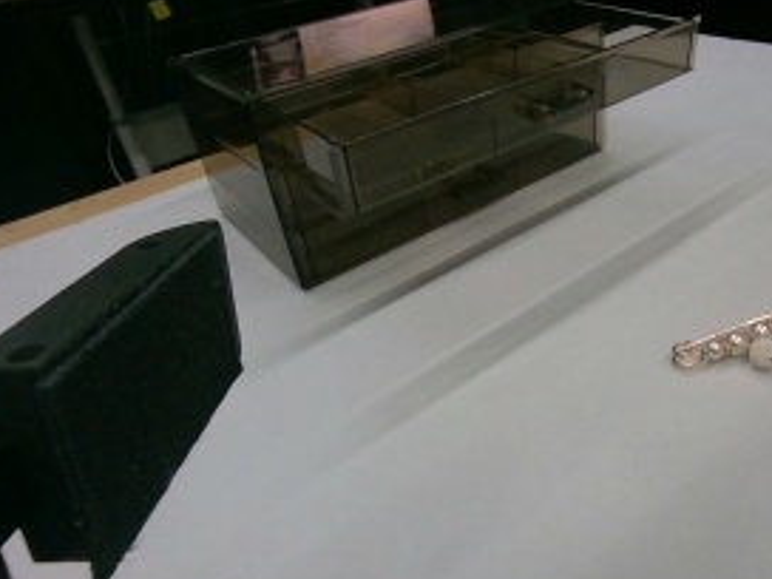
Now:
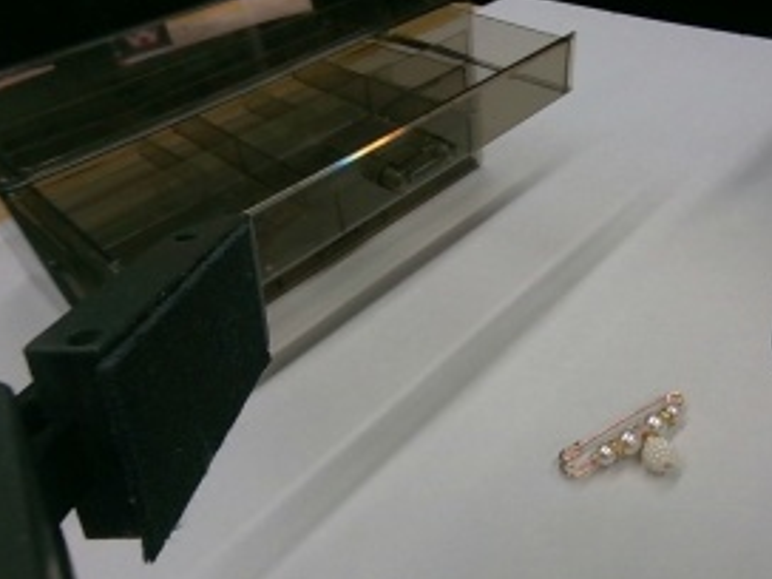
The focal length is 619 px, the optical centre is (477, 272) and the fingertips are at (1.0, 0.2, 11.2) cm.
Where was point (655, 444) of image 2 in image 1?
[761, 343]
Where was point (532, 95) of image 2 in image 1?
[656, 72]
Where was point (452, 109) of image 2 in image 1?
[590, 64]
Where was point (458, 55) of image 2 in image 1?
[589, 43]
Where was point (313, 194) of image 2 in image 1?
[478, 107]
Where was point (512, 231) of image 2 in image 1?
[631, 197]
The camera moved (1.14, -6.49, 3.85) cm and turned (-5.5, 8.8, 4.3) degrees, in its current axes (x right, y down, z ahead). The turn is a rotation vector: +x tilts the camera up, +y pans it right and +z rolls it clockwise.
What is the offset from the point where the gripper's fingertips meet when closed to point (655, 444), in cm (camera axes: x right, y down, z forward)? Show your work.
Match in image 1: (761, 343)
Lens distortion: small
With the camera's turn undone = (761, 343) rotated by (5.5, -8.8, -4.3) degrees = (654, 264)
Shift in y = 264 − 444 = -180 px
Pixels from centre = 264 − 272 = -8 px
Depth = (focal length × move down − pixels from centre × move ahead) / shift = (619 × (-6.49) − (-8) × 3.85) / (-180) = (-4017.31 − (-30.8)) / (-180) = -3986.51 / (-180) = 22.1 cm
Right of the camera = (x − centre x) × depth / focal length = (655 − 477) × 22.1 / 619 = 6.4 cm
Down from the camera = (y − centre y) × depth / focal length = (444 − 272) × 22.1 / 619 = 6.1 cm
From the fingertips = (right, down, depth) − fingertips = (6.4, 6.1, 22.1) − (1.0, 0.2, 11.2) = (5.4, 5.9, 10.9) cm
Would closing now pinch that exact spot? no
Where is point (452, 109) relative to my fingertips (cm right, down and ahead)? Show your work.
Match in image 1: (590, 64)
Lens distortion: small
With the camera's turn undone = (590, 64) rotated by (5.5, -8.8, -4.3) degrees = (478, -6)
Shift in y = -6 − 109 = -115 px
Pixels from centre = -6 − 272 = -278 px
Depth = (focal length × move down − pixels from centre × move ahead) / shift = (619 × (-6.49) − (-278) × 3.85) / (-115) = (-4017.31 − (-1070.3)) / (-115) = -2947.01 / (-115) = 25.6 cm
Right of the camera = (x − centre x) × depth / focal length = (452 − 477) × 25.6 / 619 = -1.0 cm
Down from the camera = (y − centre y) × depth / focal length = (109 − 272) × 25.6 / 619 = -6.7 cm
From the fingertips = (right, down, depth) − fingertips = (-1.0, -6.7, 25.6) − (1.0, 0.2, 11.2) = (-2.0, -6.9, 14.4) cm
Would closing now pinch that exact spot? no
